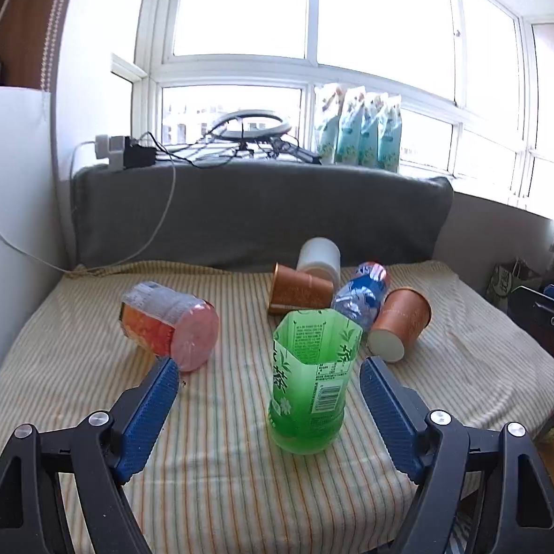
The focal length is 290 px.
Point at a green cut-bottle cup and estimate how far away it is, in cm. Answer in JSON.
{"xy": [309, 379], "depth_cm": 17.2}
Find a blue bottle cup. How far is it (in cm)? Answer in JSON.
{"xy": [357, 297], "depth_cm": 34.8}
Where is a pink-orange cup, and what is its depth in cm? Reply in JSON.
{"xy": [167, 321], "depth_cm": 26.7}
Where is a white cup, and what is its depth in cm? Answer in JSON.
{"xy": [319, 258], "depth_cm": 43.4}
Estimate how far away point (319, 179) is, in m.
0.524
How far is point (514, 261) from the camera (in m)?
0.704
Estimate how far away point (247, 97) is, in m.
1.090
